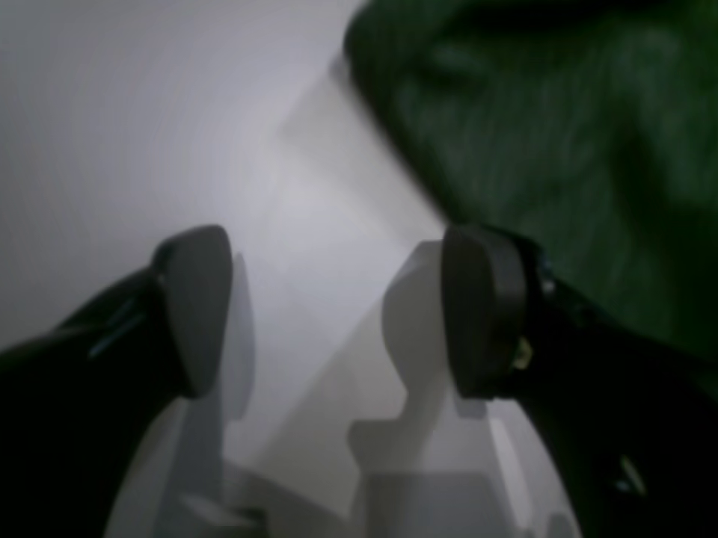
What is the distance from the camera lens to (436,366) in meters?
0.111

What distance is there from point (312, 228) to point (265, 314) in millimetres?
28

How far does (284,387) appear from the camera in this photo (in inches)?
4.39

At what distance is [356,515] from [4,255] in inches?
5.17

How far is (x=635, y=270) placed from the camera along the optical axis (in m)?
0.118

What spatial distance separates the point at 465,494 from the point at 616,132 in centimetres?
11.1

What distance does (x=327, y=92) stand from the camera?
0.128m

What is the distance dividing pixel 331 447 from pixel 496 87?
4.58 inches

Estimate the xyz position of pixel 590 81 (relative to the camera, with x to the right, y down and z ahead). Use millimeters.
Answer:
(69, -56, 124)

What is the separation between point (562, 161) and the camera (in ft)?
0.402

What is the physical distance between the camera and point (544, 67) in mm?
126

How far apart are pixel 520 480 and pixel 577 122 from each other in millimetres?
103

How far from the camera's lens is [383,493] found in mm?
106

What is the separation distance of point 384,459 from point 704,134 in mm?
130

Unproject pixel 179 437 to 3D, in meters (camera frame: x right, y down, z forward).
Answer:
(-0.050, 0.047, 0.110)

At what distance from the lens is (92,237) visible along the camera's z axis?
0.401 ft

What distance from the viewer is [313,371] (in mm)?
112

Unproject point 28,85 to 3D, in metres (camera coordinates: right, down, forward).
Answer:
(-0.113, -0.063, 0.135)
